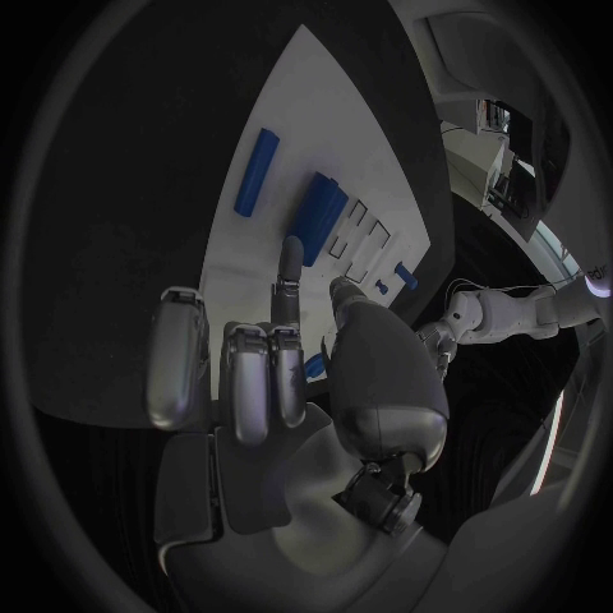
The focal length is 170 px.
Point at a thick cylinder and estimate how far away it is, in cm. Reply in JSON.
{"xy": [319, 203], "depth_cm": 12.0}
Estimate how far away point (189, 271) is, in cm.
13.3
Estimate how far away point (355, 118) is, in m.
0.112
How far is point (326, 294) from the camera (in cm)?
23.0
